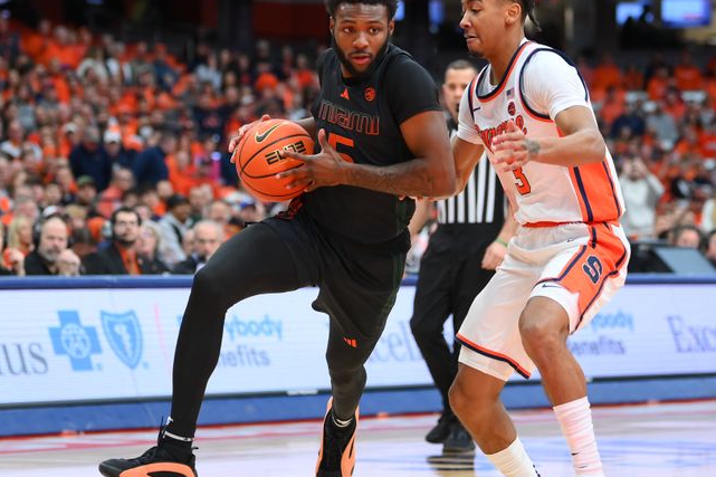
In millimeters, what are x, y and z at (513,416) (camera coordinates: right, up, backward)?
(1336, -1528, -13212)

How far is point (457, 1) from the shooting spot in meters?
37.3

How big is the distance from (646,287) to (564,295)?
856 cm

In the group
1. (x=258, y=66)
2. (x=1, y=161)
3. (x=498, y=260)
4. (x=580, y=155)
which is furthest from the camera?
(x=258, y=66)

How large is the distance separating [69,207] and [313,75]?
1181 centimetres

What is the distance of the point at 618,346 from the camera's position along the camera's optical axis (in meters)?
14.3

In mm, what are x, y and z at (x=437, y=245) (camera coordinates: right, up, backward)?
(508, -43, -9852)

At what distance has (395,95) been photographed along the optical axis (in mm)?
6313

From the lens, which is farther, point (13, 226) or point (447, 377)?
point (13, 226)

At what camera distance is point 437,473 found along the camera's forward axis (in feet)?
28.9

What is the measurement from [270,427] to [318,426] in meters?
0.40

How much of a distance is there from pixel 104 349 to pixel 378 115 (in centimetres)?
560

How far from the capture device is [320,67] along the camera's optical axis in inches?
262

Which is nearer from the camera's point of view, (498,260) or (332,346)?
(332,346)

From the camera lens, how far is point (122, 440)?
10699 millimetres

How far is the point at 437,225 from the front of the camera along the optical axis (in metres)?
10.0

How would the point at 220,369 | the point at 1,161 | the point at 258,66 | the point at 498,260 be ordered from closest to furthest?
the point at 498,260 → the point at 220,369 → the point at 1,161 → the point at 258,66

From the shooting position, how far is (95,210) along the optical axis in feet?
52.4

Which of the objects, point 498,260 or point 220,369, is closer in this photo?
point 498,260

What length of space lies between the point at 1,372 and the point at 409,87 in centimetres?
556

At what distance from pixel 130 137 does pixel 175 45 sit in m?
7.96

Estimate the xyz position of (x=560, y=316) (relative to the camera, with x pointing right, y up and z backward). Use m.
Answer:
(0.81, -0.31, -6.13)

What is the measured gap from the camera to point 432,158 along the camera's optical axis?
6.25 m
